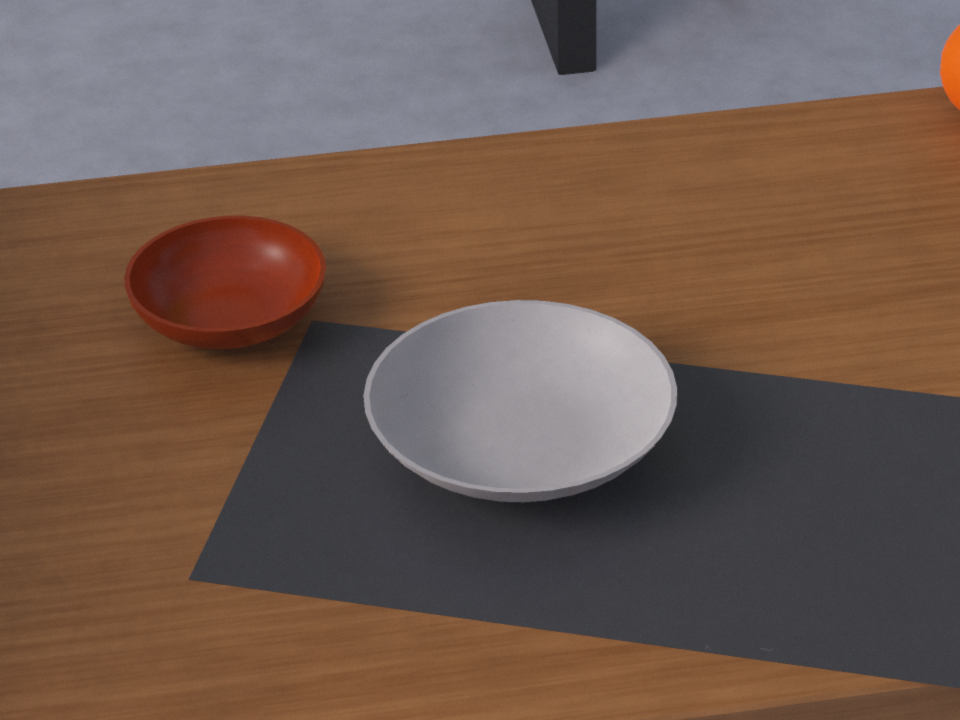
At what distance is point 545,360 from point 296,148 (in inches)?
76.02

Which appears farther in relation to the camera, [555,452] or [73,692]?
[555,452]

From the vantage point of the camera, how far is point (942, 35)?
11.414ft

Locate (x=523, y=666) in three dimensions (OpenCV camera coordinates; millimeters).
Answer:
(21, 146, 1228)

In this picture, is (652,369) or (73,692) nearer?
(73,692)

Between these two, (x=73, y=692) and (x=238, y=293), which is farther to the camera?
(x=238, y=293)

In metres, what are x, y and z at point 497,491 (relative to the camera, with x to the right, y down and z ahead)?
(0.009, 0.065, 1.278)

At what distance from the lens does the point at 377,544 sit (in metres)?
1.300

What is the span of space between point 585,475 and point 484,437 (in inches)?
2.47

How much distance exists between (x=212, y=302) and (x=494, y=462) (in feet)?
0.711

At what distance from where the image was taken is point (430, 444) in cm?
135.3

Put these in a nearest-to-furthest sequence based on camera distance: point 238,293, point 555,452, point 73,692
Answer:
point 73,692
point 555,452
point 238,293

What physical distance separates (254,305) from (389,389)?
133 millimetres

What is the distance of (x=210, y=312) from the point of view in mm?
1456

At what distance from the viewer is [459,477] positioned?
52.44 inches

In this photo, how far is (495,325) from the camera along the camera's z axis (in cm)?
140.5

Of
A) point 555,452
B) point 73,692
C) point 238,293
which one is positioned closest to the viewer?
point 73,692

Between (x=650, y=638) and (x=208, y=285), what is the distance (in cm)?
37.8

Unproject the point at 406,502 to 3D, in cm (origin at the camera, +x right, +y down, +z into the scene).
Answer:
(-3.8, 7.3, 132.6)

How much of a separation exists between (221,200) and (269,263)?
3.57 inches

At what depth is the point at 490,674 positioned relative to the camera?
1.224m

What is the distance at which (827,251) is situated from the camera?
1.496 metres

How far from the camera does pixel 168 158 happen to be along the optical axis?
10.766ft
